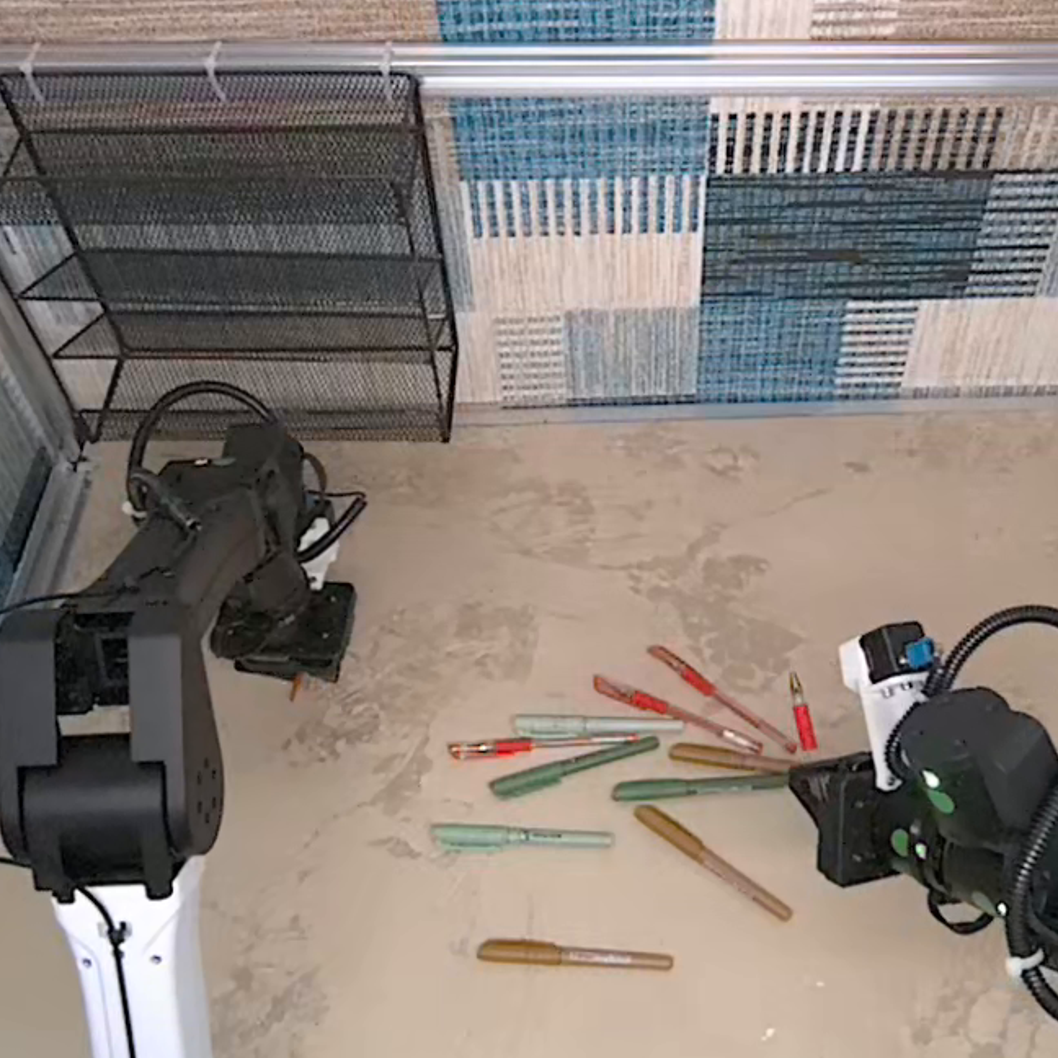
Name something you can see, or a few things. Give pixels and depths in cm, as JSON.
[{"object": "black wire mesh shelf", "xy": [195, 253], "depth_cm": 111.1}, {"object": "brown pen diagonal", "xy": [699, 851], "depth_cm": 92.8}]
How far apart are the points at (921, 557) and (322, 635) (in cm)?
53.3
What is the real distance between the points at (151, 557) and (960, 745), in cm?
43.6
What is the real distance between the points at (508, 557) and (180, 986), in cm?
55.8
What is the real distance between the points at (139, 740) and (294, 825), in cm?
39.4
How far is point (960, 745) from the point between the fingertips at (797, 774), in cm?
22.1
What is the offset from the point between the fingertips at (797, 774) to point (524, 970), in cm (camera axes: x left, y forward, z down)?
18.4, 7.6, 15.5
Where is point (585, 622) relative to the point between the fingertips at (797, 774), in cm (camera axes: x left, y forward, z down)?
14.5, 26.9, -8.0
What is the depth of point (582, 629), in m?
1.073
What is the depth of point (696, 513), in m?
1.159
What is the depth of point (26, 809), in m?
0.589
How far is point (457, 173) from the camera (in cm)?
106.4
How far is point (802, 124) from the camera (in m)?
1.031
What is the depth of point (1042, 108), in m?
1.025
